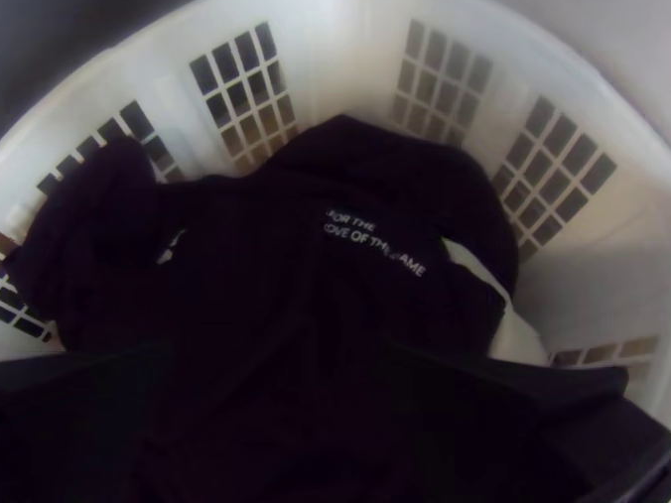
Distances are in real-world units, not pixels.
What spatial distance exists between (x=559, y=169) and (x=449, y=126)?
10.9cm

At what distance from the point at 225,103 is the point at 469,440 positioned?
11.61 inches

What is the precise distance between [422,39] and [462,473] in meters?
0.294

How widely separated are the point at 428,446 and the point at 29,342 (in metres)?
0.349

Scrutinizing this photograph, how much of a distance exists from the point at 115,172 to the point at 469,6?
0.963ft

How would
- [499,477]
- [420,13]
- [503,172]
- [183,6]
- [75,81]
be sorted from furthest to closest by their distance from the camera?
[503,172] → [420,13] → [183,6] → [75,81] → [499,477]

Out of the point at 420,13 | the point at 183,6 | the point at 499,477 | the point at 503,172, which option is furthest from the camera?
the point at 503,172

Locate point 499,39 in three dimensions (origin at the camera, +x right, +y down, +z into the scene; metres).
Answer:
(0.131, -0.156, 0.199)

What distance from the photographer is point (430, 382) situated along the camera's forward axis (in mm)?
80

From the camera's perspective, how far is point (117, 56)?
17.2 cm

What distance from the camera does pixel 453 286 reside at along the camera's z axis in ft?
0.644

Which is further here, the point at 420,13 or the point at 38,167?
the point at 420,13

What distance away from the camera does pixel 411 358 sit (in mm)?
88

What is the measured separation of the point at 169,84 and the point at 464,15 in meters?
0.235

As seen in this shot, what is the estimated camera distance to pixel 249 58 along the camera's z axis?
25.3 centimetres

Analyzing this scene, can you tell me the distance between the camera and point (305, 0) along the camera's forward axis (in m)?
0.241

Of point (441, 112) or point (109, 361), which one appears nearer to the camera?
point (109, 361)

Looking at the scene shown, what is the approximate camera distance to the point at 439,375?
7.7 centimetres

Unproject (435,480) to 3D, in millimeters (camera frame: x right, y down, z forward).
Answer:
(28, 57, 71)

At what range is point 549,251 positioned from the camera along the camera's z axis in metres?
0.273

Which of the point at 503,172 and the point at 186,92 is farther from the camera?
the point at 503,172

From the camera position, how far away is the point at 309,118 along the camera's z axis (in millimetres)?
354

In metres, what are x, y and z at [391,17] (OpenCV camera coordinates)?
(0.058, -0.200, 0.243)
